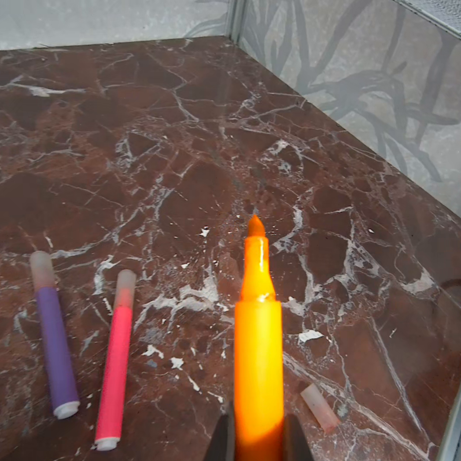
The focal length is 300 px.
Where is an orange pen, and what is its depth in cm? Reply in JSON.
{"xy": [258, 382], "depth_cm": 8.6}
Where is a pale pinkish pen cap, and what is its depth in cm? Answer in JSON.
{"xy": [126, 283], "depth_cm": 26.6}
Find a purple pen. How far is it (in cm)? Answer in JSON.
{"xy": [58, 360], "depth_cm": 21.6}
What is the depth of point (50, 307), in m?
0.235
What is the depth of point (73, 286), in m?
0.263
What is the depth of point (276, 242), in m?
0.363
